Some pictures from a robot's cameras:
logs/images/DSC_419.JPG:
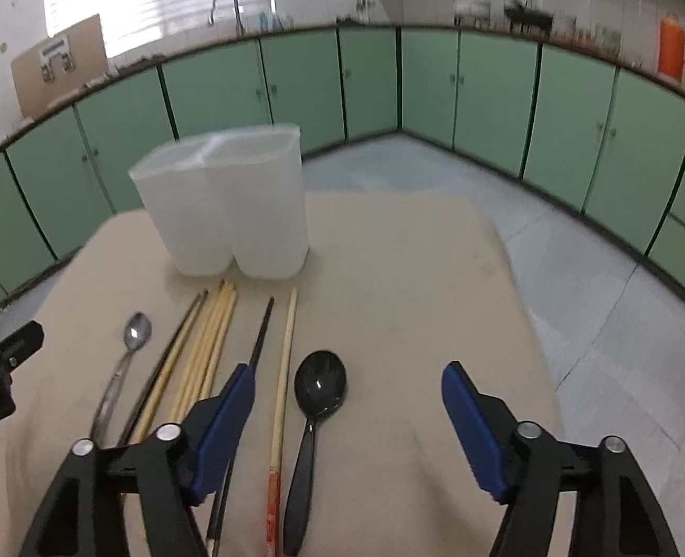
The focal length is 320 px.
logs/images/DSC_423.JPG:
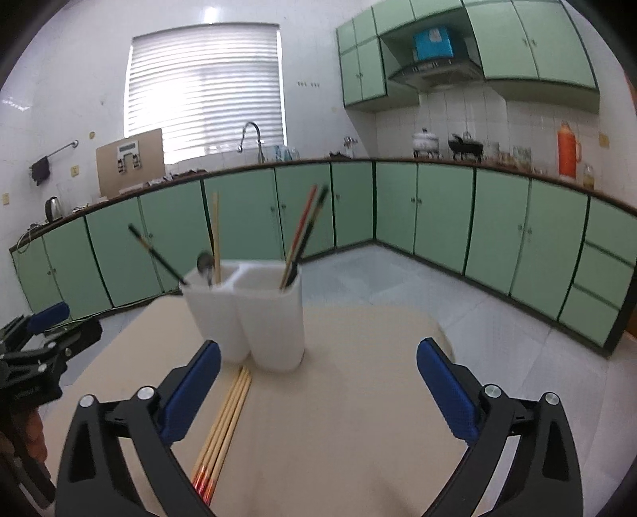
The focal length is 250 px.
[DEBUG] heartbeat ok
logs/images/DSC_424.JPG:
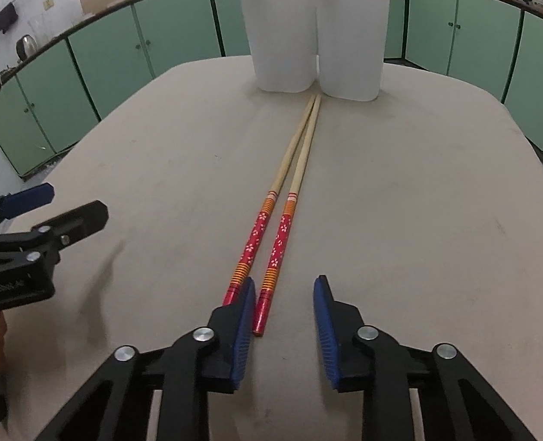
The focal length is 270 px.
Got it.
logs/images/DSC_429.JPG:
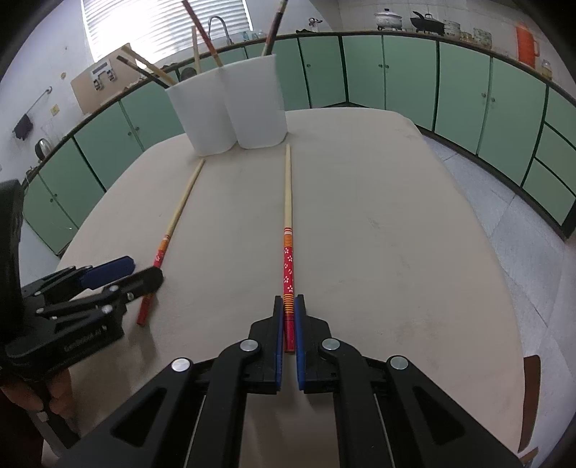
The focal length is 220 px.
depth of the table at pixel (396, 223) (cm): 15.1
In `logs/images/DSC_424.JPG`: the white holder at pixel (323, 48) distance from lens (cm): 21.9
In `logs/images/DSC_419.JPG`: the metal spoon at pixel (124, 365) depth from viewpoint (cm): 24.5
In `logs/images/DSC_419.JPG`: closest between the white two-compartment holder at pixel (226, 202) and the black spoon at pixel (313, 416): black spoon
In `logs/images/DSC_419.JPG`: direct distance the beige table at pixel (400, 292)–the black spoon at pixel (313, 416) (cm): 13.7
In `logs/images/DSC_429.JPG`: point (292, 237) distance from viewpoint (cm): 15.9
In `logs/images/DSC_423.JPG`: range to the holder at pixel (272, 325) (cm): 26.0
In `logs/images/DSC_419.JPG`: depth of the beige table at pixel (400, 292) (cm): 28.7
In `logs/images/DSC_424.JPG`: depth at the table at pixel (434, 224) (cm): 14.0
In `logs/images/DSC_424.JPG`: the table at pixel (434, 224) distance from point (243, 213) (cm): 12.0
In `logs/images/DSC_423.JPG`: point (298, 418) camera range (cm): 23.0
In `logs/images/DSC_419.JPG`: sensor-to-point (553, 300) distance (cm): 91.1
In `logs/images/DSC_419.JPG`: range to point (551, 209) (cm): 129.2
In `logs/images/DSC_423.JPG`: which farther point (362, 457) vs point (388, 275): point (388, 275)
